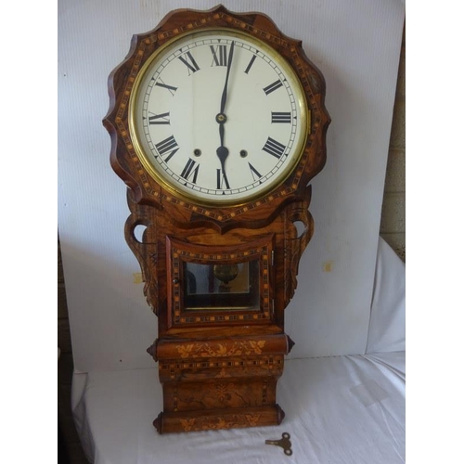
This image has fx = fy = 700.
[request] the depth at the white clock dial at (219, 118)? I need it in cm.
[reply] That's 122.3 cm.
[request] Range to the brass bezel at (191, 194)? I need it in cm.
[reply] 122.1 cm, roughly.
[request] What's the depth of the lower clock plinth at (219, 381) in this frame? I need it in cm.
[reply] Roughly 130.3 cm from the viewpoint.
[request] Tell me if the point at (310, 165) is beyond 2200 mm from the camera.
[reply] no
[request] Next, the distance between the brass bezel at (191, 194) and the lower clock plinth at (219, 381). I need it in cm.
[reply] My estimate is 35.6 cm.
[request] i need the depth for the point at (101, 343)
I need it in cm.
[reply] The depth is 152.5 cm.
